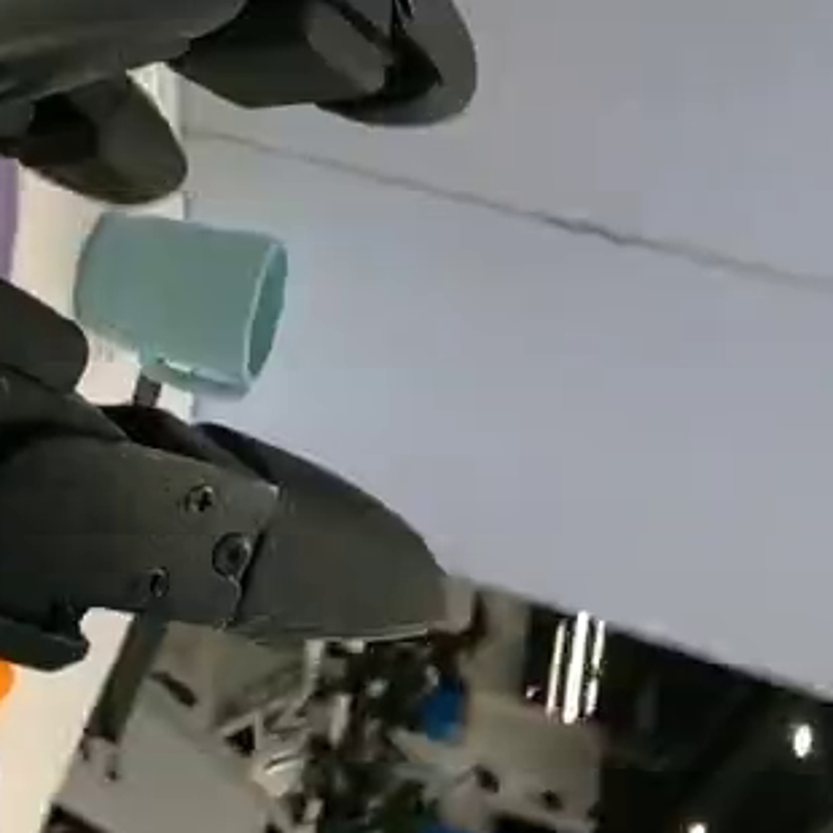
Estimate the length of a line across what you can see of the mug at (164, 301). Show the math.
Actual size ≈ 10.5 cm
Endpoints: (77, 287), (279, 320)
Size in the image = sqrt((279 - 77)^2 + (320 - 287)^2) = 205 px
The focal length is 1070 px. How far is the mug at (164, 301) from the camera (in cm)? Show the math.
Depth = focal length * actual size / size in the image = 1070 * 10.5 / 205 = 54.8 cm
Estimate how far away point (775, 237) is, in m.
0.519
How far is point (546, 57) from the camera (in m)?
0.507
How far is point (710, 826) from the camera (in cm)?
334.2
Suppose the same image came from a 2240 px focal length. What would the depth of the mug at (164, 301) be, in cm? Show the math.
Depth = focal length * actual size / size in the image = 2240 * 10.5 / 205 = 114.7 cm
